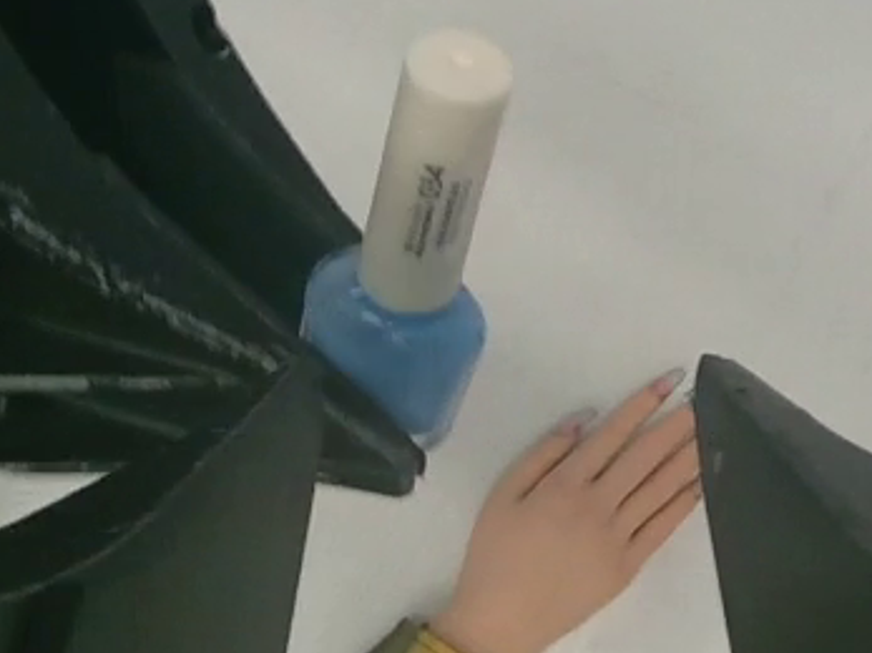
Question: How far does the camera sit from the small bottle at pixel (393, 315) in cm? Roughly is fine. Digits only.
Answer: 16

Question: Camera-to-white cap at pixel (453, 89) range in cm? Roughly is fine. Digits only.
Answer: 13

